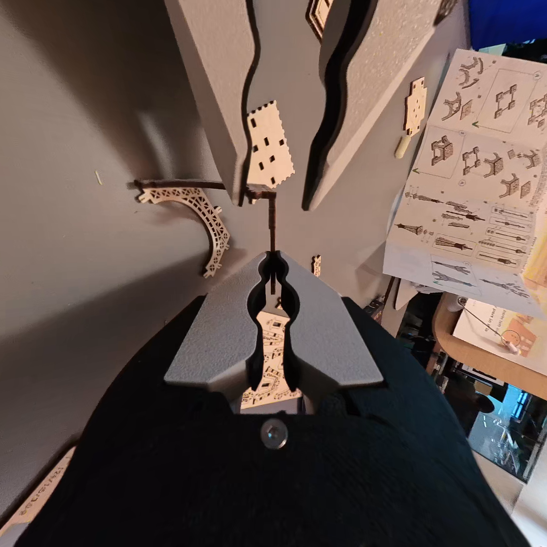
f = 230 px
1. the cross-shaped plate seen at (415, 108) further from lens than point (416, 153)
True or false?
false
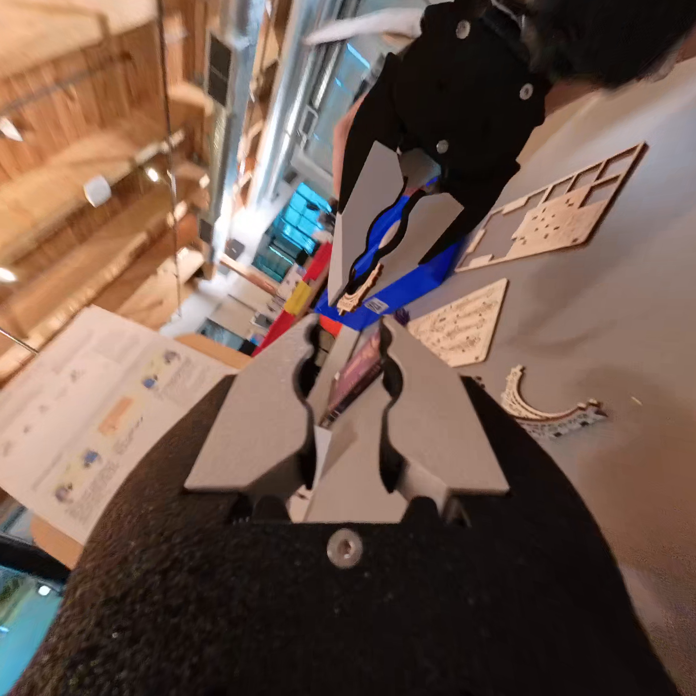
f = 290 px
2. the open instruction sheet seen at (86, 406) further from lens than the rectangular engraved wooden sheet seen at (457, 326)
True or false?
true
